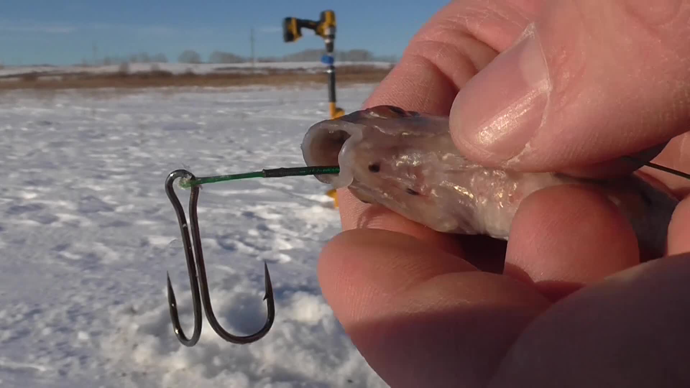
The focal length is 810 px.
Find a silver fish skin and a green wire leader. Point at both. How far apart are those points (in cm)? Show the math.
Silver fish skin: at (453, 180), depth ≈ 18.0 cm
Green wire leader: at (261, 174), depth ≈ 17.1 cm
Offset across the image ≈ 4.2 cm
Depth offset = 18.0 - 17.1 = 0.9 cm
Distance = sqrt(offset across the image^2 + depth offset^2) = sqrt(4.2^2 + 0.9^2) = 4.3 cm
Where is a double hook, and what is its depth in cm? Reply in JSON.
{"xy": [201, 275], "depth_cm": 17.3}
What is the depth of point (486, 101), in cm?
16.0
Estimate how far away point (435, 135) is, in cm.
17.9
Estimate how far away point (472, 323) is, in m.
0.14
